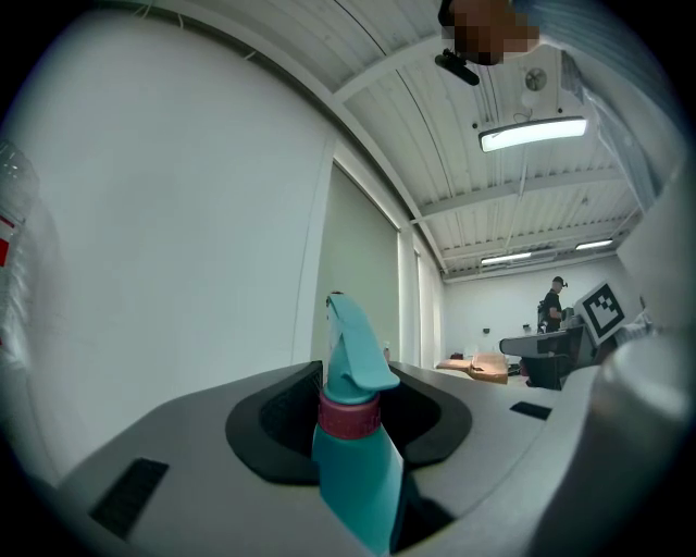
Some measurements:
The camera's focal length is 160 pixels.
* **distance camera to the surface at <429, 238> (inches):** 107
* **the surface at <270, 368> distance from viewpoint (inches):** 21
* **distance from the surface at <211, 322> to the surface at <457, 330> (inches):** 194
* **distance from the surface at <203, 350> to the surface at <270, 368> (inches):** 9
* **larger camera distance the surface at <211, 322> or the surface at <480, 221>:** surface at <480, 221>
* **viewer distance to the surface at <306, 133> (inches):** 34
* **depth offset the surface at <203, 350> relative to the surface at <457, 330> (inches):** -136
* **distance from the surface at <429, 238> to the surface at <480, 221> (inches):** 40
